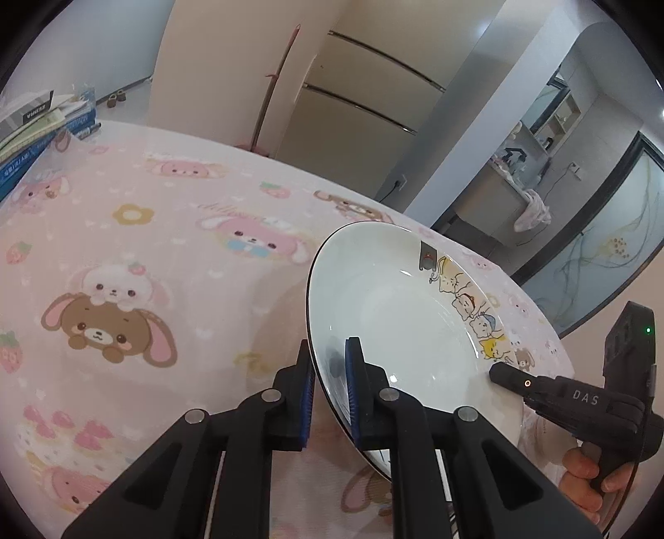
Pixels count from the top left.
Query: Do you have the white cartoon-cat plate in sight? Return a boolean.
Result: true
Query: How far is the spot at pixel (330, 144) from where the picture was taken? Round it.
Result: Around 97 cm.
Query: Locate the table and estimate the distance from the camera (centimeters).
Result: (165, 257), 14 cm
